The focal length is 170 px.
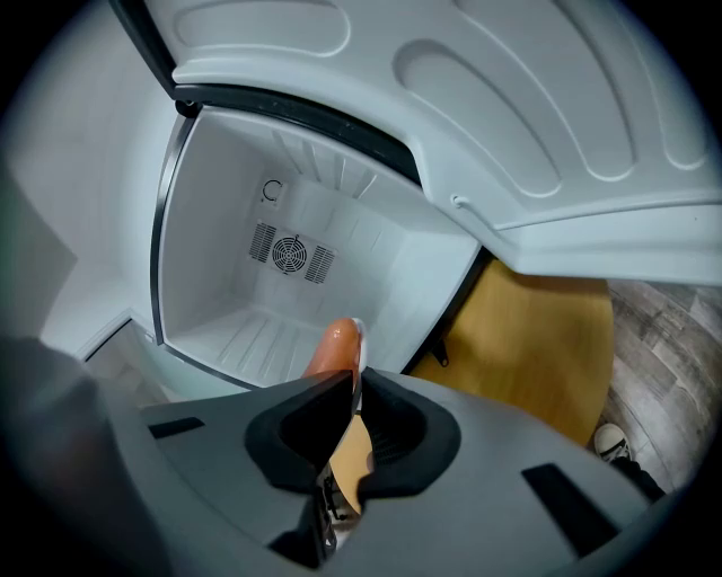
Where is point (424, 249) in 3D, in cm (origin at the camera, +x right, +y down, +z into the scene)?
(12.9, -7.1, 32.1)

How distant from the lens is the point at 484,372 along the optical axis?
0.592 ft

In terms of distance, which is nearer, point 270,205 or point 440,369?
point 440,369

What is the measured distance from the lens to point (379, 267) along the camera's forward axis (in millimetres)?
423

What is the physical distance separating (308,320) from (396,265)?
27.3 centimetres

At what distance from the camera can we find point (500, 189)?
3.57 inches

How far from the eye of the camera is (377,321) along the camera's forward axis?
0.398 metres

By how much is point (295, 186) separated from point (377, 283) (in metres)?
0.302

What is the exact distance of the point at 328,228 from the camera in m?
0.375

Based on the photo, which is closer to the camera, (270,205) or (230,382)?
(230,382)

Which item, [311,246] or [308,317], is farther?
[308,317]

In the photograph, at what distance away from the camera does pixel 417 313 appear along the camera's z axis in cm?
28.0

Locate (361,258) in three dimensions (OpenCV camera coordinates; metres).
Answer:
(0.004, -0.065, 0.410)

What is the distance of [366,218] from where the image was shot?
0.378m

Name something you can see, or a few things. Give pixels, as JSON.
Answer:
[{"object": "shoe", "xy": [610, 443]}]

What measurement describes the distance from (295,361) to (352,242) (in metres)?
0.295

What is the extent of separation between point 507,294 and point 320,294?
15.06 inches

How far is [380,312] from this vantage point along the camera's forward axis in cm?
39.9
